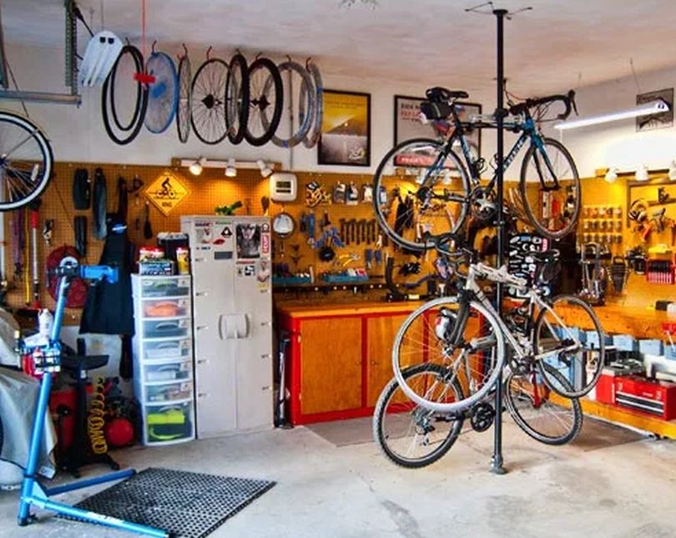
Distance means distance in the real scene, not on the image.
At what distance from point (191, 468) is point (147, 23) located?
3.13m

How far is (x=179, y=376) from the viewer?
5258 mm

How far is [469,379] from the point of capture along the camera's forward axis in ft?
14.1

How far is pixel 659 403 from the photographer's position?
527 centimetres

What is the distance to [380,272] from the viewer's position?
21.0 feet

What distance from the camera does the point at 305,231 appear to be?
6.07 metres

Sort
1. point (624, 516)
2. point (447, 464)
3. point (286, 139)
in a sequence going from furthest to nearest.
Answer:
point (286, 139) → point (447, 464) → point (624, 516)

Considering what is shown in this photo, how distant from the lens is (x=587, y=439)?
209 inches

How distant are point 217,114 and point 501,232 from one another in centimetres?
267

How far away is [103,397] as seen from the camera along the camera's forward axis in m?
5.08

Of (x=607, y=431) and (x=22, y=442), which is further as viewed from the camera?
(x=607, y=431)

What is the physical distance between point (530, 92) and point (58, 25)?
15.2 feet

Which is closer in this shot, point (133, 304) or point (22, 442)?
point (22, 442)

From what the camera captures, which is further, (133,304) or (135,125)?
(133,304)

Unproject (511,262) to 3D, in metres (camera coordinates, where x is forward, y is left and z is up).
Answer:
(6.41, -1.68, 0.06)

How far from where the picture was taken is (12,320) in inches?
188

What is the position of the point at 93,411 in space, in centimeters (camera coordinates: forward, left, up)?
(491, 182, -106)

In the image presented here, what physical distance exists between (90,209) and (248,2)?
2.28 m

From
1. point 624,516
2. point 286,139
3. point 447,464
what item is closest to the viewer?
point 624,516

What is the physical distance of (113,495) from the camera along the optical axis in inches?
164

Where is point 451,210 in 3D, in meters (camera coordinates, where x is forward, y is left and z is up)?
(6.47, -1.11, 0.57)

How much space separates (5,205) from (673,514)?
4.70 meters

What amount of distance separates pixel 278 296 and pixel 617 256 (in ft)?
10.9
